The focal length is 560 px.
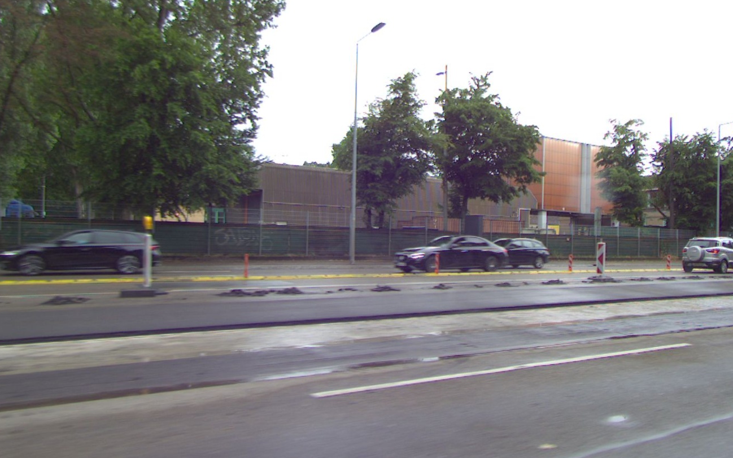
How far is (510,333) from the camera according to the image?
8.20 metres

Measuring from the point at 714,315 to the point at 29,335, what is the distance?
38.4ft

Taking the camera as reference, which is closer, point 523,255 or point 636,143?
point 523,255

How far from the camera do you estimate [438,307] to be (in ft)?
35.1

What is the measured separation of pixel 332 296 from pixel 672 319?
250 inches

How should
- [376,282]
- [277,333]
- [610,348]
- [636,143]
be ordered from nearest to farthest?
[610,348] < [277,333] < [376,282] < [636,143]

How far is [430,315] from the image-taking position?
9832 mm

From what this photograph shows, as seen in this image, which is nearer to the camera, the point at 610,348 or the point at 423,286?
the point at 610,348

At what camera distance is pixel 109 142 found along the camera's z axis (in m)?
22.4

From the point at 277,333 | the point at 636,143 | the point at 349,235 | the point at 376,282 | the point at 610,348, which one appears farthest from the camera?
the point at 636,143

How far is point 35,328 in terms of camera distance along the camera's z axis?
738cm

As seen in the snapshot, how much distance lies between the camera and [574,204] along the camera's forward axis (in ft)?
225

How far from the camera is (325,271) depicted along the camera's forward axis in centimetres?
1790

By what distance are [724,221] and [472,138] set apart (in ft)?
104

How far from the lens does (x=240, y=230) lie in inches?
1060

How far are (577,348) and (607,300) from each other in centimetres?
621

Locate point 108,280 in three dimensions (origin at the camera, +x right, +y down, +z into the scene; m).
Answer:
(-6.41, 1.23, 13.85)

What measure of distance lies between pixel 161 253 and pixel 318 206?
32662mm

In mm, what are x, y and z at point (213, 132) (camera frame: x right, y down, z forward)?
(-6703, -4057, 24426)

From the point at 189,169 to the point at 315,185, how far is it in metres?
27.9

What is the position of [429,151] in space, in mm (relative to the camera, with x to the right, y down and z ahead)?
(3529, -4160, 31262)

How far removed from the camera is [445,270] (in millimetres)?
19902

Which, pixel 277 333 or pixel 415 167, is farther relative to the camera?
pixel 415 167
